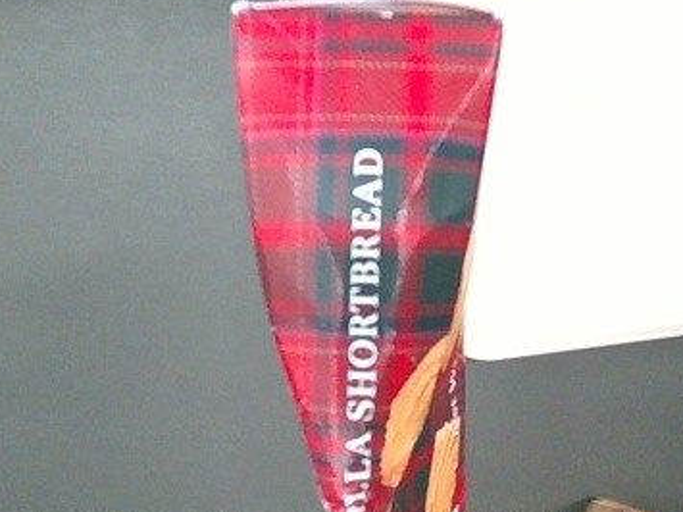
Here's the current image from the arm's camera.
Query: From the camera, how far is point (43, 143)?
Result: 549mm
Query: i need the depth for point (151, 201)
Result: 546mm
Query: How distant is point (574, 118) from point (62, 2)?
Result: 351mm
Query: Compute the norm of the vector from point (151, 201) to point (43, 143).
Result: 82mm
Query: Range to point (639, 441)?
Result: 531mm
